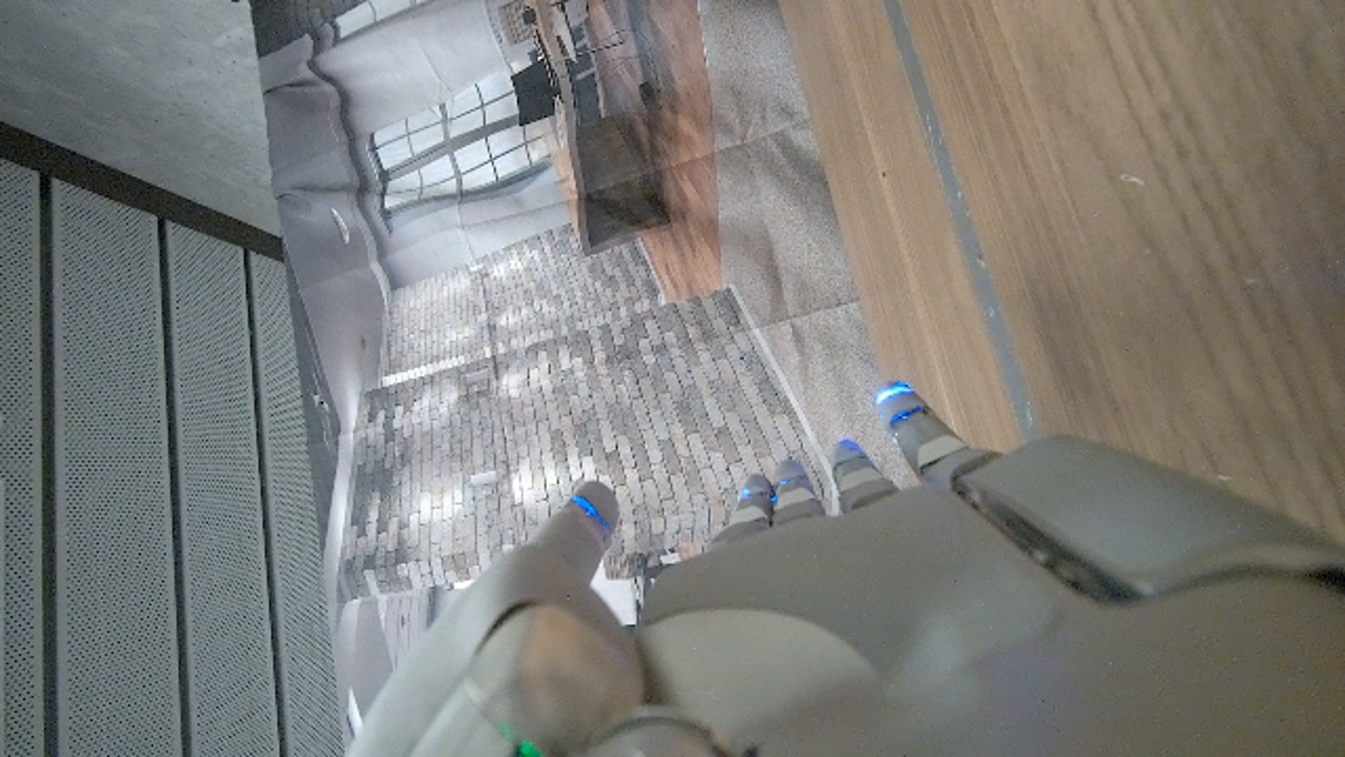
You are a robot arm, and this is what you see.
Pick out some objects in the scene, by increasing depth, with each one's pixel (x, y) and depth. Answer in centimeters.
grey perforated panel: [232, 684]; 113.8 cm
grey perforated panel: [309, 697]; 128.5 cm

